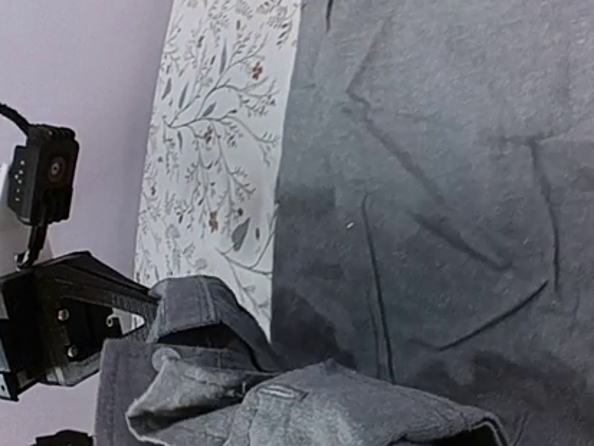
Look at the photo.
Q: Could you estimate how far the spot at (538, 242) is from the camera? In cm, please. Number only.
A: 15.6
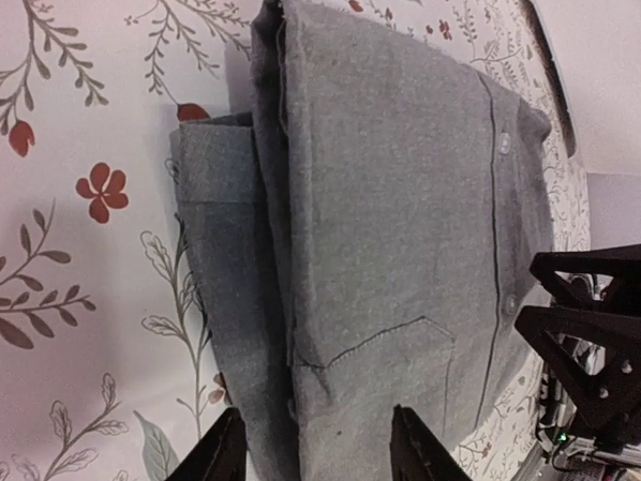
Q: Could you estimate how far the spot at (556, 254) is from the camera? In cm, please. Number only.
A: 18.9
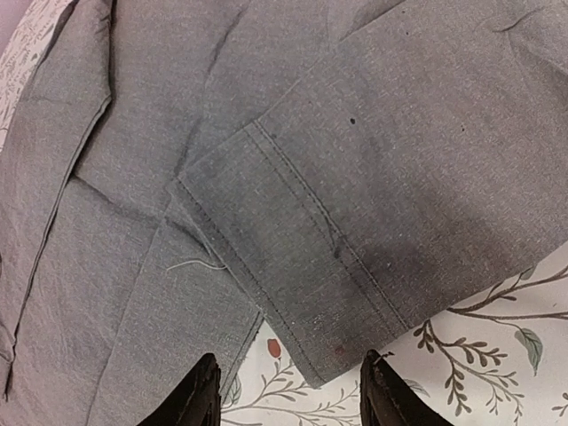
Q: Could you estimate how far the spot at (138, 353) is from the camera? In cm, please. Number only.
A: 14.7
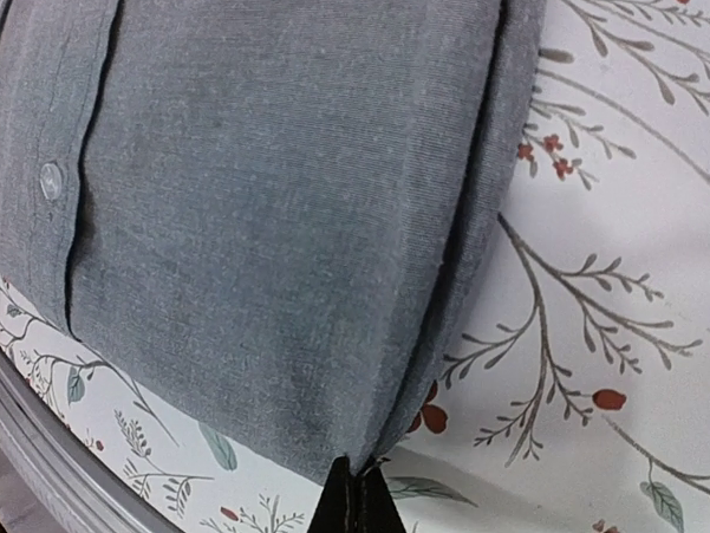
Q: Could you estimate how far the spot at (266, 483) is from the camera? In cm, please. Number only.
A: 11.9
